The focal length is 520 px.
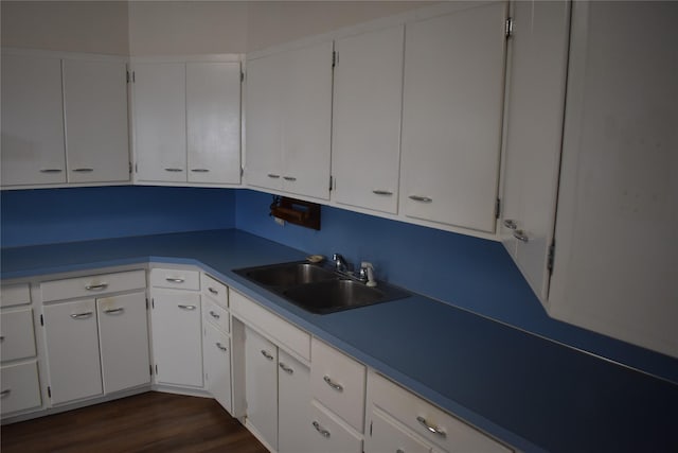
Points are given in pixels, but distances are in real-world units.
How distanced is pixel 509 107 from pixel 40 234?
302 centimetres

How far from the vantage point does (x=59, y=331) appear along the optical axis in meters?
2.92

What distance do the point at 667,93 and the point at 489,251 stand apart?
1.30 metres

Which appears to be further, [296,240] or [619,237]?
[296,240]

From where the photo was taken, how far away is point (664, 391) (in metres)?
1.52

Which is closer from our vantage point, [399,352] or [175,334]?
[399,352]

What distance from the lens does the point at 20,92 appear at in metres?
2.88

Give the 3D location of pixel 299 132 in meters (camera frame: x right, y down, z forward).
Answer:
(-0.20, -0.47, 2.60)

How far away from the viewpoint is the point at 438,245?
2297 mm

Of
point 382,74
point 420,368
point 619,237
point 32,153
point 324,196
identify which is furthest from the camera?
point 32,153

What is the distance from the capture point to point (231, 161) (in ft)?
10.5

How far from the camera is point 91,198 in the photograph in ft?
11.4

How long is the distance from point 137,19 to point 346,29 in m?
1.66

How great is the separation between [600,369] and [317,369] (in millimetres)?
1018

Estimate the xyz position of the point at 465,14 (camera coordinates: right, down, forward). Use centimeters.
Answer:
(41, -69, 169)

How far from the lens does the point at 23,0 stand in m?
2.90

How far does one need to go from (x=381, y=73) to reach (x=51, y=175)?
211cm

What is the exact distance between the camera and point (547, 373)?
1630 mm

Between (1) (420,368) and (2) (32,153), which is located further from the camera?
(2) (32,153)

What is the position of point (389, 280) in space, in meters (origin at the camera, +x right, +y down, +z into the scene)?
(0.25, 0.27, 2.59)

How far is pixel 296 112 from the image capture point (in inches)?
103

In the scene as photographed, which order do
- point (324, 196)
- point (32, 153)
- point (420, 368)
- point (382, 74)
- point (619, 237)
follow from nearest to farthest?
point (619, 237), point (420, 368), point (382, 74), point (324, 196), point (32, 153)

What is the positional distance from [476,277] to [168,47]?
2355 millimetres
